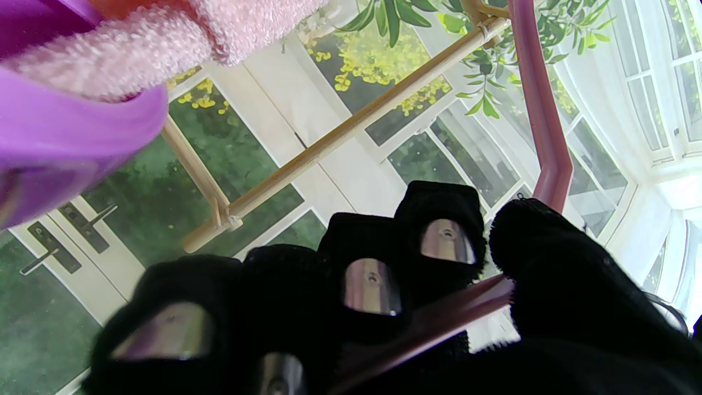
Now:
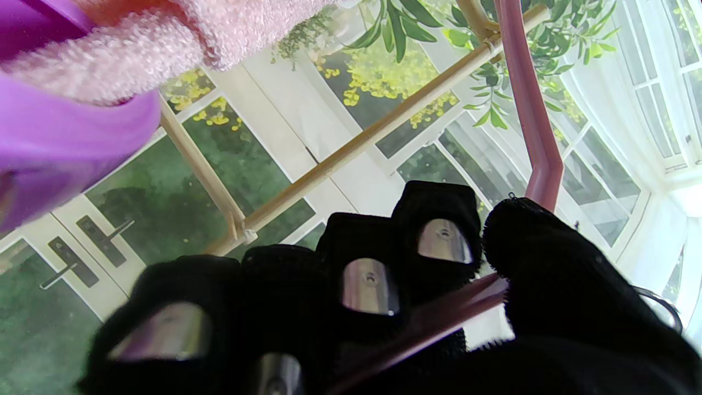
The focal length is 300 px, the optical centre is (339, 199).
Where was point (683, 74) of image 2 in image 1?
[675, 67]
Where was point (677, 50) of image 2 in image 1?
[670, 42]
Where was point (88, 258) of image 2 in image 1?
[70, 243]
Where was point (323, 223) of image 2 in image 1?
[313, 212]
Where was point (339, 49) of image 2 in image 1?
[331, 32]
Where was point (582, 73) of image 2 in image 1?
[575, 63]
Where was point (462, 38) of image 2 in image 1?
[457, 24]
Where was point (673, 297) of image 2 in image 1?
[654, 287]
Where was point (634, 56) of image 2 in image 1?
[628, 47]
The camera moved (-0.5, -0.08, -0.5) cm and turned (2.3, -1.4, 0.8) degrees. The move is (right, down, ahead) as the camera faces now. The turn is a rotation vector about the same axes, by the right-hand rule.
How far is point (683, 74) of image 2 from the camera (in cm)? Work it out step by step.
In image 1: (675, 67)
Lens distortion: too large to triangulate
Estimated depth ~ 55.7 cm
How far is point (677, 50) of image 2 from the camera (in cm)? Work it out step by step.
In image 1: (670, 42)
Lens distortion: too large to triangulate
Estimated depth ~ 54.7 cm
